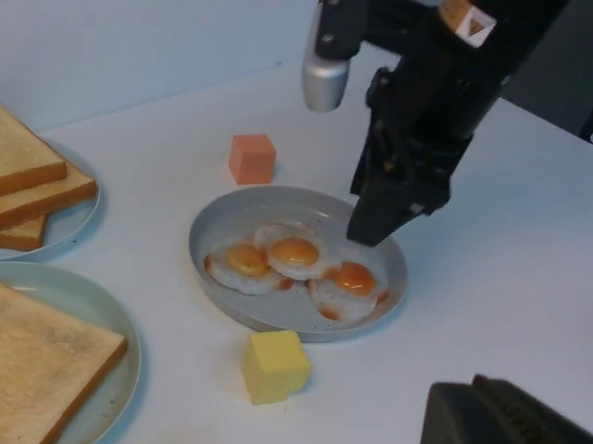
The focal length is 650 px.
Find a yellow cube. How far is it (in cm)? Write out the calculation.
Location: (275, 362)
Endpoints: (269, 332), (282, 401)
Span in the image = √((282 - 269)² + (401 - 332)²) = 70 px
Real span ≈ 4.7 cm
Depth = focal length · real span / span in the image = 650 · 4.7 / 70 = 43.6 cm
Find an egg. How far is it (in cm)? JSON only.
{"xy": [301, 258], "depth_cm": 53.7}
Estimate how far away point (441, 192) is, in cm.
38.4
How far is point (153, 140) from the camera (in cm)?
68.9
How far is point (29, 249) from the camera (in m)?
0.519
